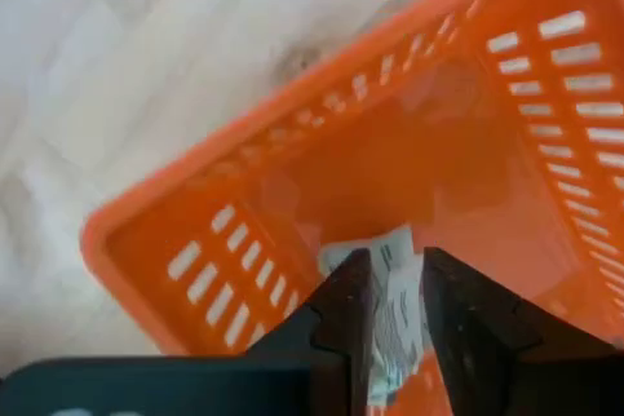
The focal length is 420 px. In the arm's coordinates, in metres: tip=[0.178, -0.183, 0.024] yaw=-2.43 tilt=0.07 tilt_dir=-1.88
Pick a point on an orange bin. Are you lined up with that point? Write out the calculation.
Orange bin: at (494, 127)
Going straight down, the gripper lands at: (381, 220)
Error right in the picture: about 0.035 m
Error up in the picture: about 0.030 m
Picture right, in the arm's axes = (cos(yaw), sin(yaw)) = (cos(-2.43), sin(-2.43)) = (-0.757, -0.653)
Picture up, in the arm's axes = (-sin(yaw), cos(yaw)) = (0.653, -0.757)
Move = error right * picture right + error up * picture up = 0.035 * (-0.757, -0.653) + 0.030 * (0.653, -0.757) = (-0.007, -0.046) m
New position = tip + move = (0.178, -0.183) + (-0.007, -0.046) = (0.171, -0.229) m
Distance to move = sqrt((-0.007)^2 + (-0.046)^2) = 0.047 m
Lined up (within 0.02 m)? 0.047 >= 0.02, so no
